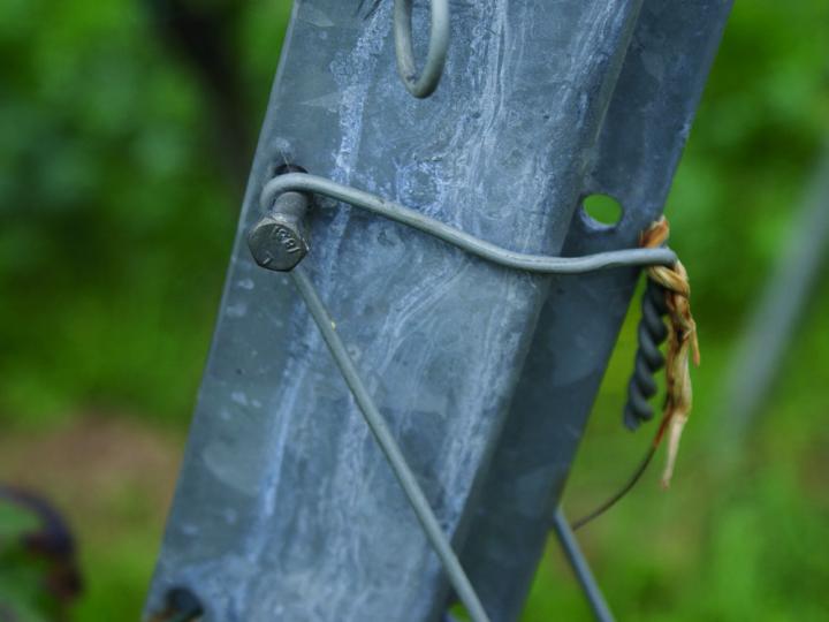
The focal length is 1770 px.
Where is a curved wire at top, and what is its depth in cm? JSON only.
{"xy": [461, 235], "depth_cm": 33.3}
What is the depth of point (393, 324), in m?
0.35
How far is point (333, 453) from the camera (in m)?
0.36
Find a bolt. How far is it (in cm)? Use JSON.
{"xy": [281, 234], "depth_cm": 32.9}
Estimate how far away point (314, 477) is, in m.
0.37
